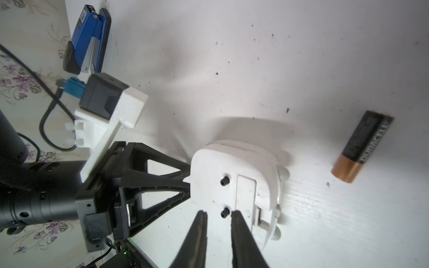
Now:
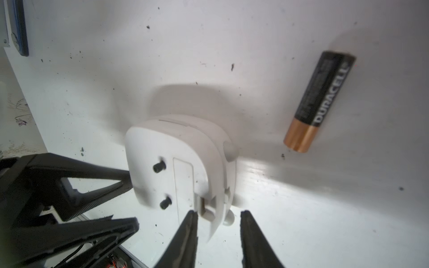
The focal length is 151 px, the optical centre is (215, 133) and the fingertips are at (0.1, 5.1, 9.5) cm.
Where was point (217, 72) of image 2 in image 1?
[274, 112]
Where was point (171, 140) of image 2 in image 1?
[238, 160]
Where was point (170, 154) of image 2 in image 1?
[235, 171]
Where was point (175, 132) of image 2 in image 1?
[241, 155]
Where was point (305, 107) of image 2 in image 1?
[352, 148]
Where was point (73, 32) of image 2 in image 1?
[147, 68]
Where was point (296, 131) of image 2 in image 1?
[343, 165]
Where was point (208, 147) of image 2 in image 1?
[268, 169]
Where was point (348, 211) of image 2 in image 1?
[389, 238]
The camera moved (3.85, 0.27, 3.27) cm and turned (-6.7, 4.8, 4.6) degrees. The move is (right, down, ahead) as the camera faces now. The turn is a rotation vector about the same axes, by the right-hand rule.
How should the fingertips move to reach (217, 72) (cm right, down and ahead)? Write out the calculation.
Same point in image 1: (274, 112)
Lens distortion: small
With the camera's turn undone = (274, 112) rotated by (6.7, -4.8, -4.6) degrees = (259, 90)
Parallax in x = 259 − 217 = 42 px
Pixels from centre = 259 − 215 = 44 px
Depth = (focal length × move right − pixels from centre × move ahead) ÷ parallax = (151 × 3.85 − 44 × 3.27) ÷ 42 = (581.35 − 143.88) ÷ 42 = 437.47 ÷ 42 = 10.4 cm
Right of the camera ≈ 0.2 cm
Down from the camera ≈ -3.9 cm
From the fingertips = (right, down, depth) − fingertips = (0.2, -3.9, 10.4) − (0.1, 5.1, 9.5) = (0.1, -9.0, 0.9) cm
Between the fingers? no
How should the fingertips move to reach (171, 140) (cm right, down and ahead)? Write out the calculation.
Same point in image 1: (238, 160)
Lens distortion: small
With the camera's turn undone = (238, 160) rotated by (6.7, -4.8, -4.6) degrees = (226, 141)
Parallax in x = 226 − 171 = 55 px
Pixels from centre = 226 − 215 = 11 px
Depth = (focal length × move right − pixels from centre × move ahead) ÷ parallax = (151 × 3.85 − 11 × 3.27) ÷ 55 = (581.35 − 35.97) ÷ 55 = 545.38 ÷ 55 = 9.9 cm
Right of the camera = (x − centre x) × depth ÷ focal length = (171 − 215) × 9.9 ÷ 151 = -2.9 cm
Down from the camera = (y − centre y) × depth ÷ focal length = (140 − 133) × 9.9 ÷ 151 = 0.5 cm
From the fingertips = (right, down, depth) − fingertips = (-2.9, 0.5, 9.9) − (0.1, 5.1, 9.5) = (-3.0, -4.6, 0.4) cm
Between the fingers? no
